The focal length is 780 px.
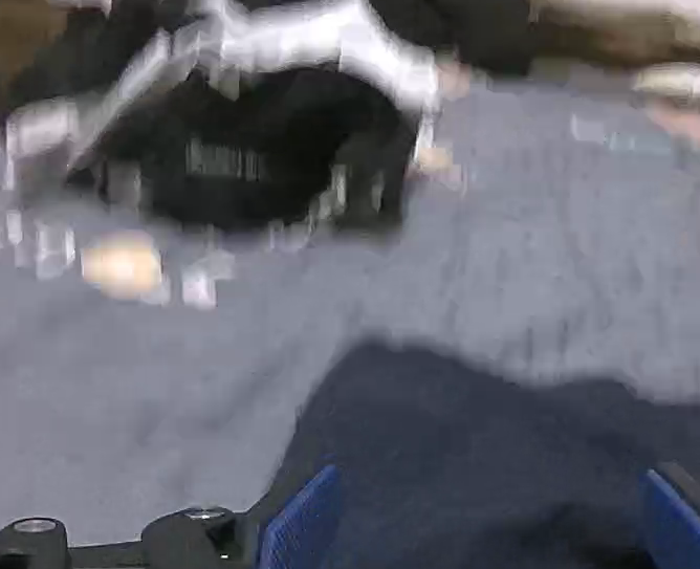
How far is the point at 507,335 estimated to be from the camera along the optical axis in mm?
509

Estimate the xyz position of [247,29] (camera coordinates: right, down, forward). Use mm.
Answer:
(-92, -215, 644)

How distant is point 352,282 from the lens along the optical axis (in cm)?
54.7

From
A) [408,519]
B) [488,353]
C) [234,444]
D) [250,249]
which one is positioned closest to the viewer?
[408,519]

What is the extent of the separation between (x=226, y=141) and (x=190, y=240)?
0.090 m

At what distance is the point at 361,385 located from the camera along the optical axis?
1.263 ft

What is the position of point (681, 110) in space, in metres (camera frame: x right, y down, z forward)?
(0.627, -0.339, 1.383)

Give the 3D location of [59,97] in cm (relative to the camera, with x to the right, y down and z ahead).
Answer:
(-25.0, -15.4, 61.9)

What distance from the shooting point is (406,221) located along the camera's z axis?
666mm

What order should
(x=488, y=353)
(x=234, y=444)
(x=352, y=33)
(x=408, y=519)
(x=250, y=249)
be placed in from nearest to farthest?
(x=408, y=519) → (x=234, y=444) → (x=488, y=353) → (x=250, y=249) → (x=352, y=33)

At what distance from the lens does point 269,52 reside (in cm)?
59.9

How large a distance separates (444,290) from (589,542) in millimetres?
278

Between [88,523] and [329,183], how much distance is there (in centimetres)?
35.9

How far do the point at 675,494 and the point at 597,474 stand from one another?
27.2 cm

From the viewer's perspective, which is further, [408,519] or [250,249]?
[250,249]

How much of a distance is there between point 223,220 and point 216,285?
0.331 feet

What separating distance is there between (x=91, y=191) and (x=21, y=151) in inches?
2.86

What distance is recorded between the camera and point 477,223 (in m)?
0.693

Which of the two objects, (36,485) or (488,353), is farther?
(488,353)

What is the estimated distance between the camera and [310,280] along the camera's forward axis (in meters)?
0.542

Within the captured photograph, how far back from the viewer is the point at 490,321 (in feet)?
1.728

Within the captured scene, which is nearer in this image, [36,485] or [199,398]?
[36,485]

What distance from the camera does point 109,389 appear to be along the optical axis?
0.398m
